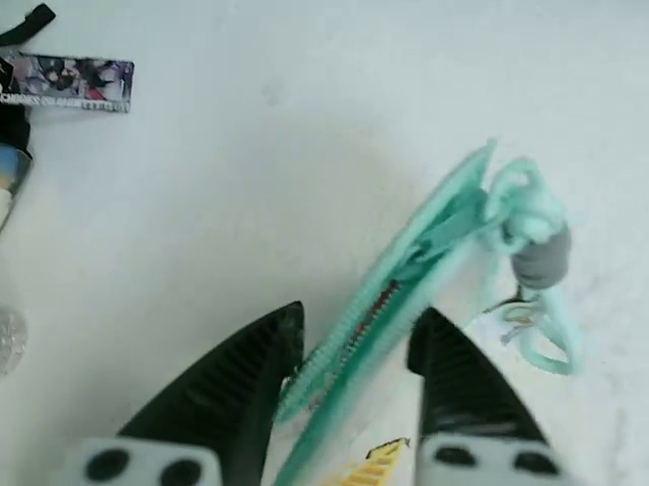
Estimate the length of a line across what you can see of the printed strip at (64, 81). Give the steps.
True span ≈ 4.4 cm
Opposite edges: (62, 106), (67, 57)
Span in pixels = sqrt((67 - 62)^2 + (106 - 57)^2) = 49 px
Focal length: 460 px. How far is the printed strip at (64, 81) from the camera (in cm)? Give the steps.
Depth = focal length * true span / span in pixels = 460 * 4.4 / 49 = 41.3 cm
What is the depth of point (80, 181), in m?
0.388
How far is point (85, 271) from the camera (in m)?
0.369
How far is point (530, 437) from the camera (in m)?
0.081
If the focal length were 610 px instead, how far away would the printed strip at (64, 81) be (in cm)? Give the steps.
Depth = focal length * true span / span in pixels = 610 * 4.4 / 49 = 54.8 cm
